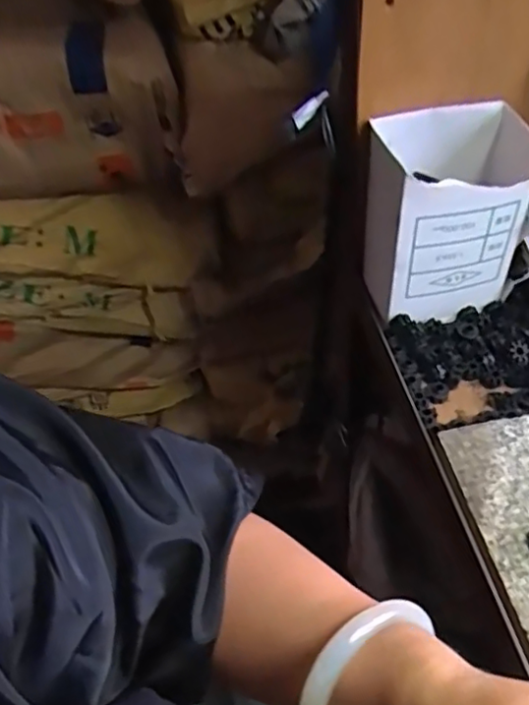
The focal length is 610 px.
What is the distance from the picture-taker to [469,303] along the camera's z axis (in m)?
0.583

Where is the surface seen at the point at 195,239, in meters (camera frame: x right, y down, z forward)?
(-0.109, -0.178, 1.072)

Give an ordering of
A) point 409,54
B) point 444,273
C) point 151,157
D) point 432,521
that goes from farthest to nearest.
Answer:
point 151,157
point 432,521
point 444,273
point 409,54

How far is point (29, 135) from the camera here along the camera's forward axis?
93.1cm

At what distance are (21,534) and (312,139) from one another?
863 mm

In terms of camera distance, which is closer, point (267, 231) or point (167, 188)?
point (167, 188)

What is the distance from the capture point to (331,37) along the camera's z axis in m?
0.512

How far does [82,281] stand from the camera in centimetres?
111.9

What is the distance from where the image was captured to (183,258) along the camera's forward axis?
1.091m

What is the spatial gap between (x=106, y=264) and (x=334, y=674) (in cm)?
96.4

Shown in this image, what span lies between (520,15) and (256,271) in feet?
2.249

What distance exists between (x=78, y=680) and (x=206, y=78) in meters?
0.910

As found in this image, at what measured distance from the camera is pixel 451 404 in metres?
0.515

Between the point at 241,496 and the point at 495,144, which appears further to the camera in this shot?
the point at 495,144

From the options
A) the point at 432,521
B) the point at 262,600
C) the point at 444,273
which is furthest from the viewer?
the point at 432,521

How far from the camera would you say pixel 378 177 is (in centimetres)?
57.6

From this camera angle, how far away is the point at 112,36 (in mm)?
895

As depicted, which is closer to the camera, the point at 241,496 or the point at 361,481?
the point at 241,496

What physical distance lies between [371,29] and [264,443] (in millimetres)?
977

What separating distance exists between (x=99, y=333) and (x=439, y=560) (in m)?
0.795

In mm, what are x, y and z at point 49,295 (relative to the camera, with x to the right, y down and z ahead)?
(-370, -90, 1152)

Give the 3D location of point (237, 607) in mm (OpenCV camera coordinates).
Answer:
(-12, 112, 259)

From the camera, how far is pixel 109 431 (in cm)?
30.0
